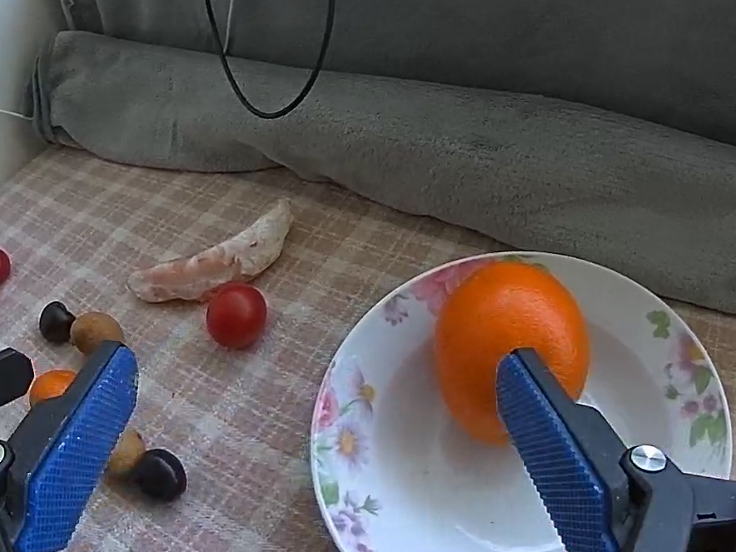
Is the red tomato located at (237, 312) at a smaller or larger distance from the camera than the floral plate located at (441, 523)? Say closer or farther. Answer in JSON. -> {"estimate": "farther"}
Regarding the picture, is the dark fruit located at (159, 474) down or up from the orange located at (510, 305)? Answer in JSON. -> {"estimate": "down"}
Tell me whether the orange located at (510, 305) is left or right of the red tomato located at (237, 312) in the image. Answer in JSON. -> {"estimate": "right"}
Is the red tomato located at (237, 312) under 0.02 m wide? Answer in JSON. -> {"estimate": false}
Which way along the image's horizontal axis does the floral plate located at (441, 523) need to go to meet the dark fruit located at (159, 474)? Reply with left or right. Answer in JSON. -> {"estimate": "left"}
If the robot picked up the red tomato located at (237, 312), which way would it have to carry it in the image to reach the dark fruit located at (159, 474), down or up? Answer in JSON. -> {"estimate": "down"}
